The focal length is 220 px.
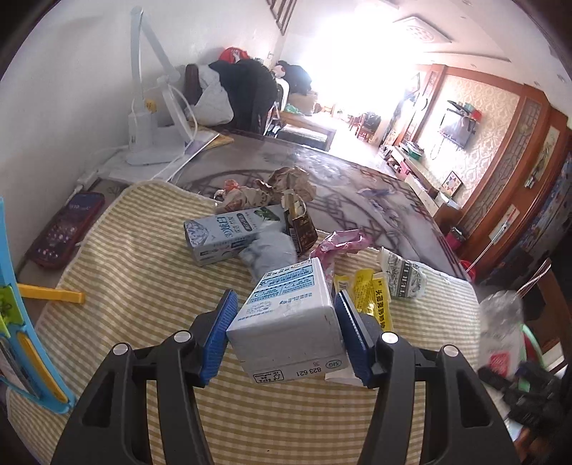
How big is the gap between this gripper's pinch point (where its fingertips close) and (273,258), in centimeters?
9.4

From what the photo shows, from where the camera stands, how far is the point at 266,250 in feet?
0.754

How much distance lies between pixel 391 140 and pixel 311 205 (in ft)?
15.273

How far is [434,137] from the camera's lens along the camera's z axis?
9.035 ft

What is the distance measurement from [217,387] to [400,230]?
0.464 m

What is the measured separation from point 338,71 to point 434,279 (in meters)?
4.903

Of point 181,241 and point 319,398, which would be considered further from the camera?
point 181,241

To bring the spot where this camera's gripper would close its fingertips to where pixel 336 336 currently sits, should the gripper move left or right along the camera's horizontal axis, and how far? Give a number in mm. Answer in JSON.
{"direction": "right", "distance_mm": 22}

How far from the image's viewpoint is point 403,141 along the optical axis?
3.480 meters

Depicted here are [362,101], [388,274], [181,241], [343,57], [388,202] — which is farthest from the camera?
[362,101]

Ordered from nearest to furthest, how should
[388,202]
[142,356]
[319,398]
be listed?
[142,356] < [319,398] < [388,202]

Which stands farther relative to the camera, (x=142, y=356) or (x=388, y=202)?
(x=388, y=202)

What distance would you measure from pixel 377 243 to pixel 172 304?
1.153ft

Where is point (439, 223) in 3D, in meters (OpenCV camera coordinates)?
(1.922, -0.220, 2.271)

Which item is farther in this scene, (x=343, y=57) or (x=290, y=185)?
(x=343, y=57)

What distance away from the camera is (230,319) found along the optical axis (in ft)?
0.329

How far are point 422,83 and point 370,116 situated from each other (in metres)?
1.508

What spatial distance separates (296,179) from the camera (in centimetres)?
35.3

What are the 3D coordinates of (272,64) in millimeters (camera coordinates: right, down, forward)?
(-184, -2341, 2232)

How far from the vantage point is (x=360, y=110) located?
4147mm

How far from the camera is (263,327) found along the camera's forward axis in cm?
8.7

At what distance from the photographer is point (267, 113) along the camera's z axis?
827 millimetres

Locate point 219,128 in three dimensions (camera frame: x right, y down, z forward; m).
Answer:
(-0.213, -0.361, 0.619)

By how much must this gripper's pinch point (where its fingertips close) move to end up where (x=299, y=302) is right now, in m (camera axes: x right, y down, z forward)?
(0.006, -0.007, -0.034)

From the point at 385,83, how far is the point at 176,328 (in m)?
5.448

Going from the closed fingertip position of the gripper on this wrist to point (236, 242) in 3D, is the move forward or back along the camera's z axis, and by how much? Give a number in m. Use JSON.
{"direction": "forward", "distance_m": 0.128}

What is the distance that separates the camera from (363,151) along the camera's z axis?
3605 millimetres
